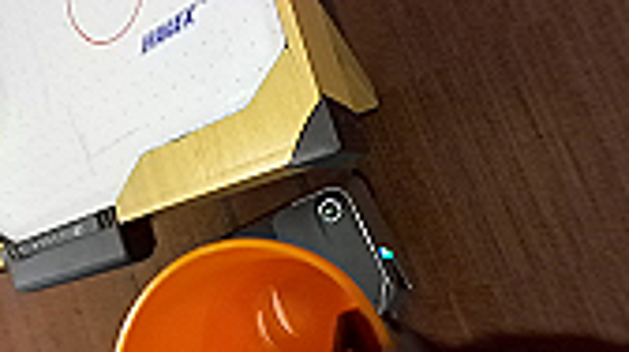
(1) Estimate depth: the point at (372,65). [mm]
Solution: 1027 mm
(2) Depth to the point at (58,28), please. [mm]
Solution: 422 mm
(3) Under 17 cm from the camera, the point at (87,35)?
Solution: no
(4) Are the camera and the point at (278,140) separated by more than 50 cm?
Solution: no
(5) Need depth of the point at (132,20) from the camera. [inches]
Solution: 14.8 in
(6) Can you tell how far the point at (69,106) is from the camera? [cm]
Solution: 42.6 cm
